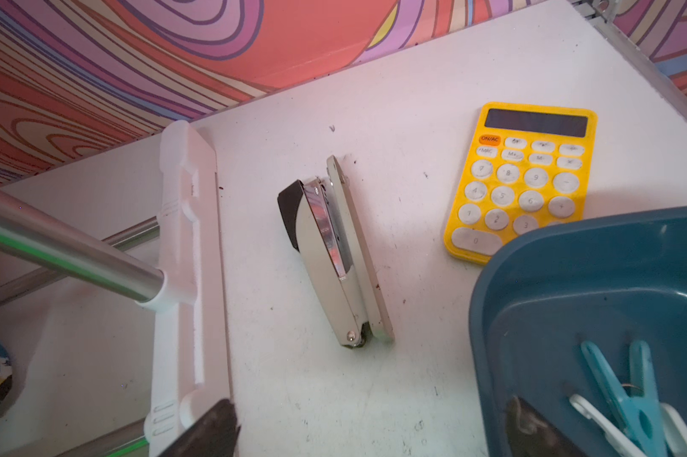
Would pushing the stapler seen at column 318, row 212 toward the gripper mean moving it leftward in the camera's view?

no

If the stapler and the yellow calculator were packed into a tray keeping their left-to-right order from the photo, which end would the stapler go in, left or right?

left

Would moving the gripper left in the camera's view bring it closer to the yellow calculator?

no

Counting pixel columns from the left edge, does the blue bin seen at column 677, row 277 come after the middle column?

yes

